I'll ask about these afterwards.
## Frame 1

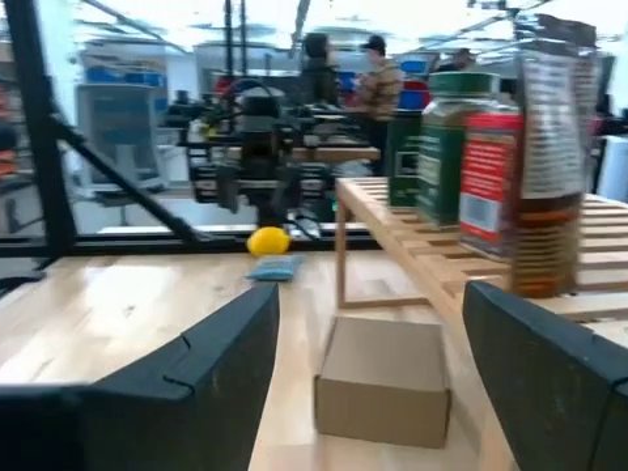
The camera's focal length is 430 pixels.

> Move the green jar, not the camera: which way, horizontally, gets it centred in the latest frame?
Left.
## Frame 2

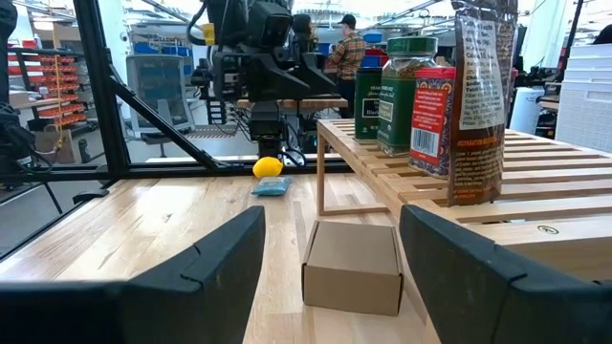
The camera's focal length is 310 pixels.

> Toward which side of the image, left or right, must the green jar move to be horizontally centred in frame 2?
Left.
